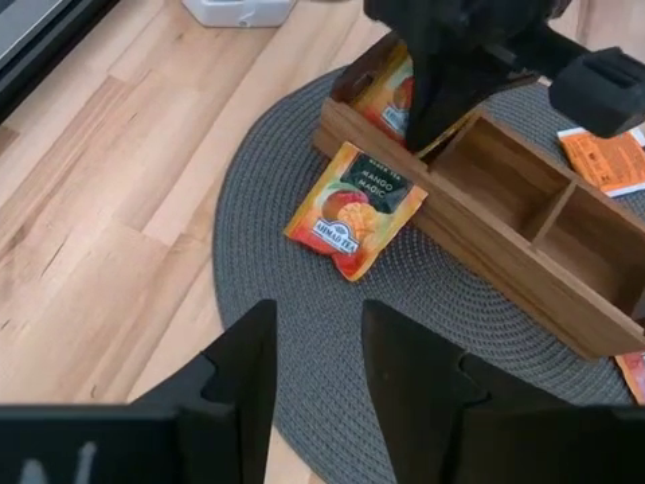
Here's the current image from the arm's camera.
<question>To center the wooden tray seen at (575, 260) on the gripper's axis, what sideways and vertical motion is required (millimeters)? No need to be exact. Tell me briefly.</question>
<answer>Go 198mm to the right and 59mm down.</answer>
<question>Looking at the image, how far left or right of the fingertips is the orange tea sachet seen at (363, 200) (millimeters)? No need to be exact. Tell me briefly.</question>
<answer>About 43mm to the right.</answer>
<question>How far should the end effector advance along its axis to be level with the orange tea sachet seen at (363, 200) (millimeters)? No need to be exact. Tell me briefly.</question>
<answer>About 184mm.</answer>
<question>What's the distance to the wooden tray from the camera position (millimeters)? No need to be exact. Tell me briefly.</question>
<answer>306mm from the camera.</answer>
